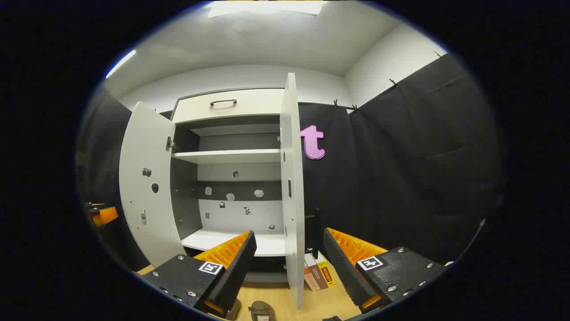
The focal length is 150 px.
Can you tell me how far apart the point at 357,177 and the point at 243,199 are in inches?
31.44

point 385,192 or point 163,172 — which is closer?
point 163,172

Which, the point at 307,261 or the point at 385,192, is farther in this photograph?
the point at 385,192

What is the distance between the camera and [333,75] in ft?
6.765

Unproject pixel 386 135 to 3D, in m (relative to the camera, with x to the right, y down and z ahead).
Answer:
(0.696, -0.223, 0.792)

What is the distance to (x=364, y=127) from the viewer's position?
1001mm

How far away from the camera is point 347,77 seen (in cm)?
195.3

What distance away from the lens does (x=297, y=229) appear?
220 millimetres

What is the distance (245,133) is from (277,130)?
0.177m

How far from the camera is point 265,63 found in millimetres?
1860

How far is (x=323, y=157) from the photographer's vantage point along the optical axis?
3.162 ft

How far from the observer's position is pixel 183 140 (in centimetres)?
54.7

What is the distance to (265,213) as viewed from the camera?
2.400 ft

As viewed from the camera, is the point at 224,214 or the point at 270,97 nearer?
the point at 270,97

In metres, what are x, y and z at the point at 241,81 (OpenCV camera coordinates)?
(-0.646, -1.363, 1.677)

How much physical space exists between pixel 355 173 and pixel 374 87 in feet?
4.883

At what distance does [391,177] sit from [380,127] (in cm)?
41.4

